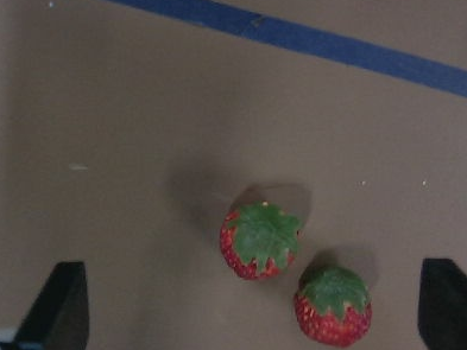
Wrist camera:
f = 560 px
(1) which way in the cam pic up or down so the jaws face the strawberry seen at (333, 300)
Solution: down
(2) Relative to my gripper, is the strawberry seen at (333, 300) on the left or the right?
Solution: right
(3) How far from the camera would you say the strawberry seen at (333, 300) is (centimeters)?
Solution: 22.4
